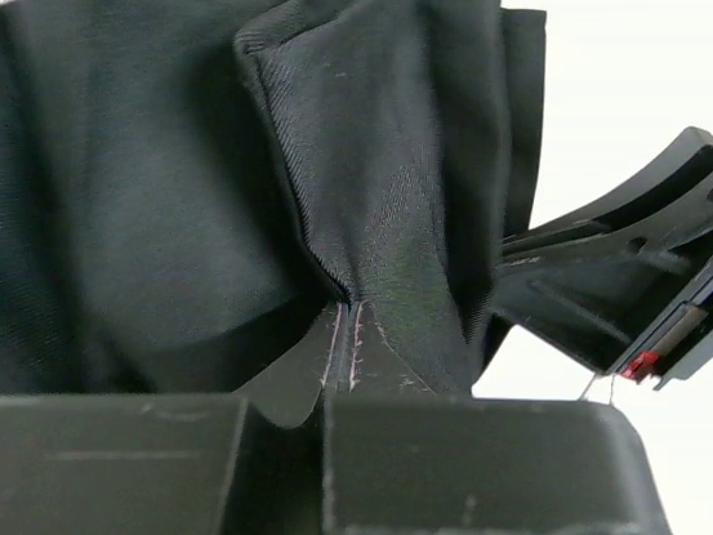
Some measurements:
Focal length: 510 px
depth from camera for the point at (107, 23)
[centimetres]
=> 13.2
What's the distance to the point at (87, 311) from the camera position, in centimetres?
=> 13.1
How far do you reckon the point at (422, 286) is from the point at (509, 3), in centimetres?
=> 25.0
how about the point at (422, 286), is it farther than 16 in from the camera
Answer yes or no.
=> no
